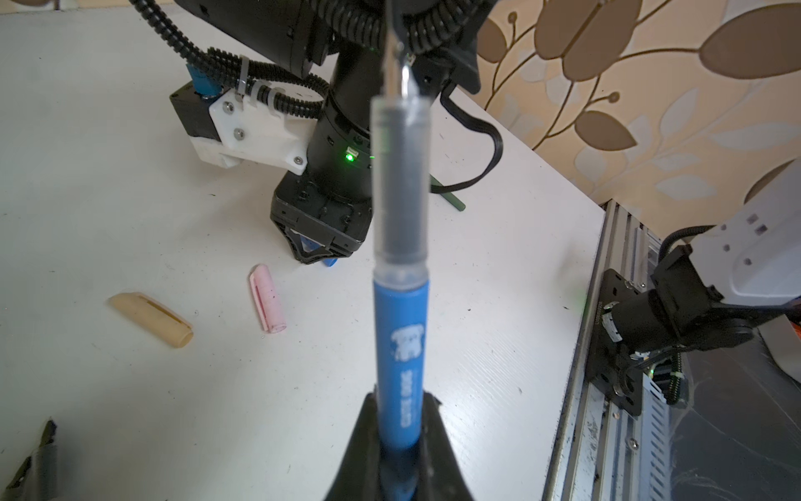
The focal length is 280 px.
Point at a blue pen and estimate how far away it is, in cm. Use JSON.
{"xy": [396, 362], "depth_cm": 6.0}
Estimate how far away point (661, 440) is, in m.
0.32
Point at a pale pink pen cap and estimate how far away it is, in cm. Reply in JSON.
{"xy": [263, 287], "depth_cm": 24.2}
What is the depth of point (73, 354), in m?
0.19
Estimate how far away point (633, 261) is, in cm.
48.9
